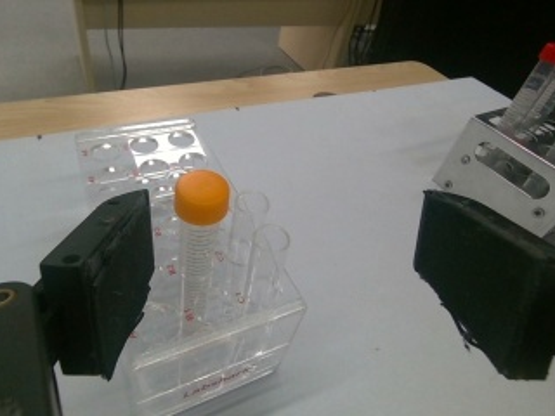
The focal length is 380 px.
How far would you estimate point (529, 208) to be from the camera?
1.045ft

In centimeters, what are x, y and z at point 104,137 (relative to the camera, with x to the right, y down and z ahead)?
(-10.8, -4.4, 22.7)

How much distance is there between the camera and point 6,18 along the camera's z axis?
199.7 cm

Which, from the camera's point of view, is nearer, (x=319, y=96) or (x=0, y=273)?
(x=0, y=273)

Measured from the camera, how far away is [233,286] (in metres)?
0.172

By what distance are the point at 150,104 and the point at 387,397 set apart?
0.374 m

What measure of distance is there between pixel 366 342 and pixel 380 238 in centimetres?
9.7

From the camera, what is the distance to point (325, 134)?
1.341 feet

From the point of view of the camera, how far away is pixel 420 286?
0.937 ft

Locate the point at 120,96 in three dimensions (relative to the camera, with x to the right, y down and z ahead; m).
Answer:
(-0.185, -0.132, 0.429)

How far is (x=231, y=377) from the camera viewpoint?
193mm

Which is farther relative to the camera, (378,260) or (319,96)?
(319,96)

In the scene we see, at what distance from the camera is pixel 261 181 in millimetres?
336

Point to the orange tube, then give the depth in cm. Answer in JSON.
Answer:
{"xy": [200, 248], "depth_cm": 15.5}

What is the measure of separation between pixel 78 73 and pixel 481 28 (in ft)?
5.362

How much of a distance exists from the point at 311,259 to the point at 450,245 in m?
0.195

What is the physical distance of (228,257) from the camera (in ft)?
0.599

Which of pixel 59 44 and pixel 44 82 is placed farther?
pixel 59 44

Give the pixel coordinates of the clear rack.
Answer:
(226,345)
